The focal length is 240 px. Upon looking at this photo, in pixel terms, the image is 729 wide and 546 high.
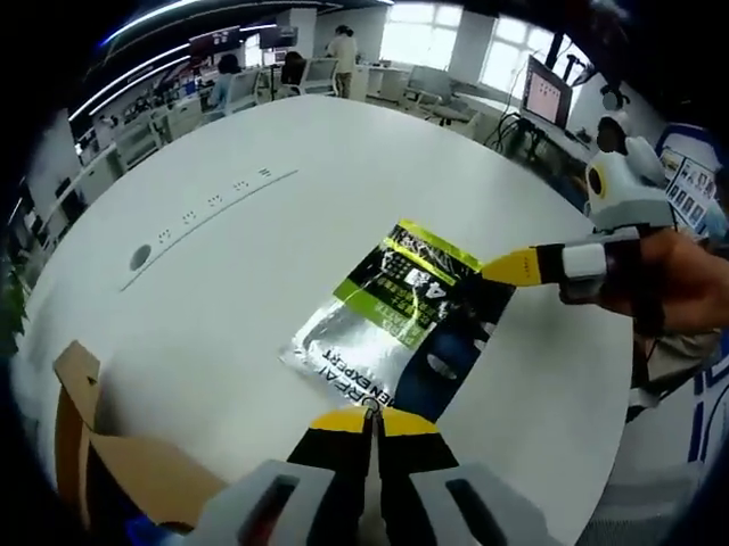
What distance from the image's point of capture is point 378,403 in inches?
5.74

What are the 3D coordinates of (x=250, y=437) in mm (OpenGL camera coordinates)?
(-85, -95, -125)

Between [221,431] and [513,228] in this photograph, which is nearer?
[221,431]

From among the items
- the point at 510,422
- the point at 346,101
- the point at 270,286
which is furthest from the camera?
the point at 346,101

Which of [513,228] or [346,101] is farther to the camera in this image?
[346,101]

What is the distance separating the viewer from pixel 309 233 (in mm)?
227

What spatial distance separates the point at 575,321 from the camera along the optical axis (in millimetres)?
211

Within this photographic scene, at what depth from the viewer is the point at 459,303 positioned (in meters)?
0.187

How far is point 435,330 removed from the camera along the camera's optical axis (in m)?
0.178

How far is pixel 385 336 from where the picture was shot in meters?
0.173

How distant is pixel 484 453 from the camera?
0.136m

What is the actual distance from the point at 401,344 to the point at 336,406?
0.209 ft

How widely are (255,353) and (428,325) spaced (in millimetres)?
132

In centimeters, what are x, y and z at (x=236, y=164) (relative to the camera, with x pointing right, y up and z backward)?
(-23.1, 21.9, -30.4)

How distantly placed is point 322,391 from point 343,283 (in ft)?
0.286

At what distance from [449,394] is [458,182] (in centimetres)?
30.9

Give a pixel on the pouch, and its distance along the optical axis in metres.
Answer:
[392,324], 0.178 metres

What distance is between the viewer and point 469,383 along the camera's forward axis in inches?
6.49
